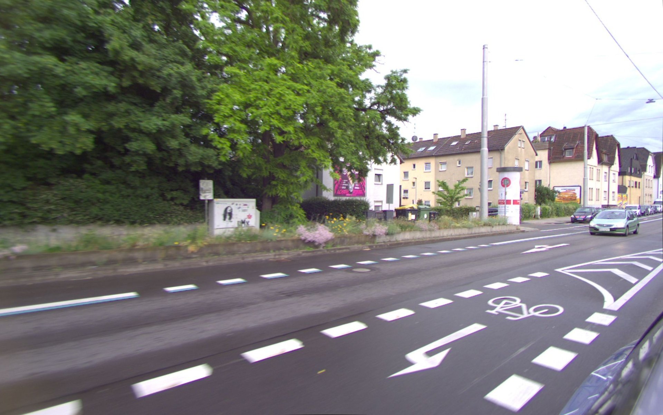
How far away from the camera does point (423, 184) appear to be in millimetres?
50796

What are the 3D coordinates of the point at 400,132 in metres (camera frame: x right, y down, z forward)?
(3.88, -3.60, 18.11)

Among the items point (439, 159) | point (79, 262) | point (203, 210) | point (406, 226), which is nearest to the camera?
point (79, 262)

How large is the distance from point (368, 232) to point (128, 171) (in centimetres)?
895

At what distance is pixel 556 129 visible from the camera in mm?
58247

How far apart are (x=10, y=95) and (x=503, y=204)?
25552 millimetres

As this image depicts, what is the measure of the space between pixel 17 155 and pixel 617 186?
80.0 metres

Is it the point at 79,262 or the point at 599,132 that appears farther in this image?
the point at 599,132

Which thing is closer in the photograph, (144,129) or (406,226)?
(144,129)

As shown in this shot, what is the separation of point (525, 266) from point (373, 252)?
14.4 ft

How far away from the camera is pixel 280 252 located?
1018cm

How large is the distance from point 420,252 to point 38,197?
39.0ft

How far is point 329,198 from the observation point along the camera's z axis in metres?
26.0

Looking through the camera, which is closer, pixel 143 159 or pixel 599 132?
pixel 143 159

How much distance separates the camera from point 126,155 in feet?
36.0

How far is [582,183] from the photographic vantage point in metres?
53.2

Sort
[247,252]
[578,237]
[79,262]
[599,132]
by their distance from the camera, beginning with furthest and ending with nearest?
1. [599,132]
2. [578,237]
3. [247,252]
4. [79,262]

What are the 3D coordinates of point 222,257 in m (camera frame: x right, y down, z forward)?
(-2.79, 1.37, 9.13)

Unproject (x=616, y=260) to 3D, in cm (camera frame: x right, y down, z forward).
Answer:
(835, 159, 990)

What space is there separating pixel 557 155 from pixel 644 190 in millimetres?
37309

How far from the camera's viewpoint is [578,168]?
53606mm

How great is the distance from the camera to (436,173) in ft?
160

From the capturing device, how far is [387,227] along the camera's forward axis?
13.8 meters
